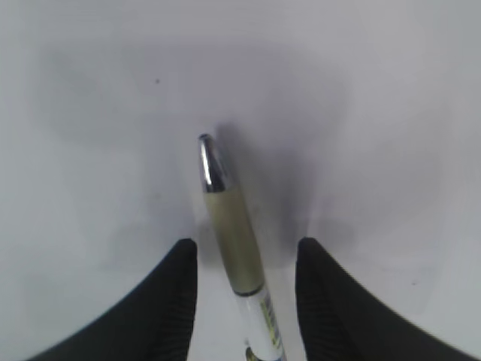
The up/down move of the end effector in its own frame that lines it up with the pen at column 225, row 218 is 2cm up.
